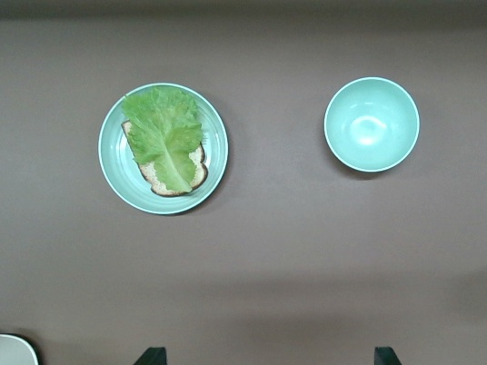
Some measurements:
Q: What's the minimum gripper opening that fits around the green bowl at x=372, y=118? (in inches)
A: My estimate is 5 inches.
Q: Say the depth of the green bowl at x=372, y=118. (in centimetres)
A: Maybe 53 centimetres.
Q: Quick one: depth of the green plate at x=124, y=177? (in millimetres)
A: About 546 millimetres.
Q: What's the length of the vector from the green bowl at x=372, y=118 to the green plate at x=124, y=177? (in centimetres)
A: roughly 39 centimetres
